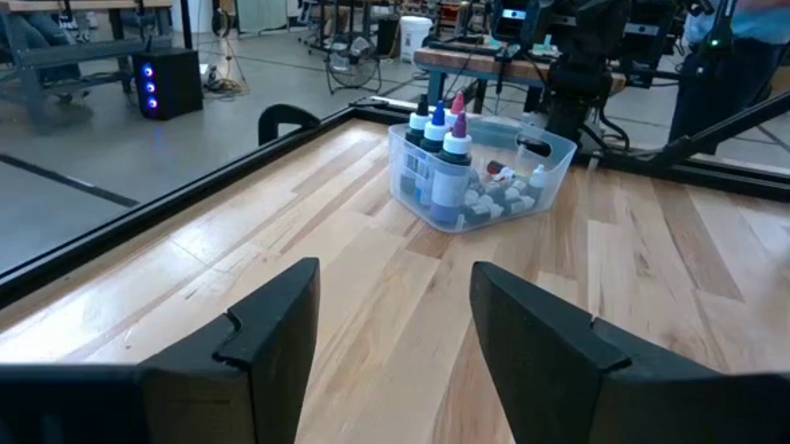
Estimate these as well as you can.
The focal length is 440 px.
- what sideways move puts the gripper in line with the bottle located at (434, 129)?
- 6.4 cm right
- How far past the fingertips, in the pointing direction, is the bottle located at (434, 129)?
- 37.4 cm
